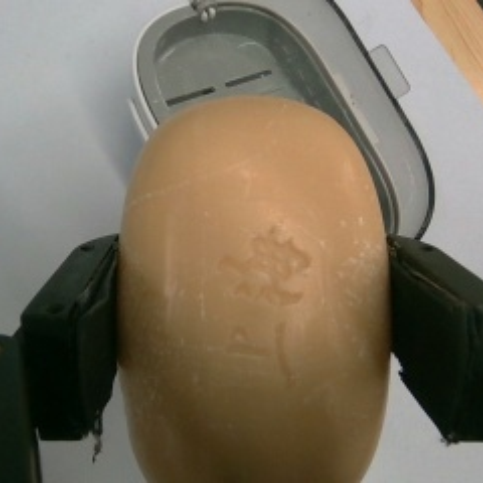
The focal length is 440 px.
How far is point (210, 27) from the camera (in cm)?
17.3
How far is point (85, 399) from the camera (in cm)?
7.2
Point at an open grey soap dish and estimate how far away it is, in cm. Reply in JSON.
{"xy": [377, 121], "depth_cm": 16.6}
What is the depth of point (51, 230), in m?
0.191
